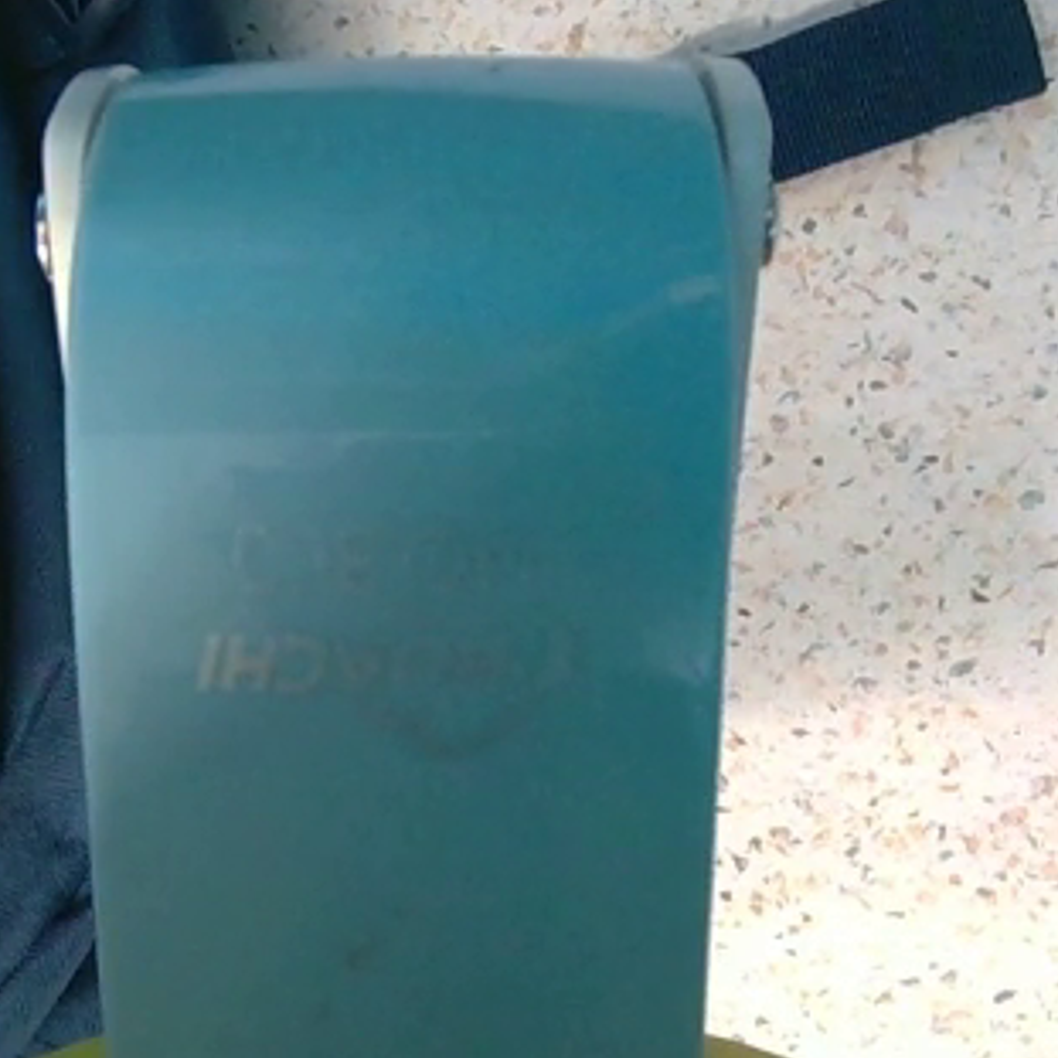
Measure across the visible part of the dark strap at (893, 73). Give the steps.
Actual size ≈ 2.5 cm
Opposite edges: (868, 1), (917, 139)
Size in the image = √((917 - 868)² + (139 - 1)²) = 146 px
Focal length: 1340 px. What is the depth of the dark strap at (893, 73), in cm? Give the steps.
Depth = focal length · actual size / size in the image = 1340 · 2.5 / 146 = 22.9 cm
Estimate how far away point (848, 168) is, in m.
0.233
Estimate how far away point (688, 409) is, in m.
0.062
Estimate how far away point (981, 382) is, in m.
0.228
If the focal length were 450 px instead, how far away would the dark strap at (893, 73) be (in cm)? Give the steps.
Depth = focal length · actual size / size in the image = 450 · 2.5 / 146 = 7.7 cm
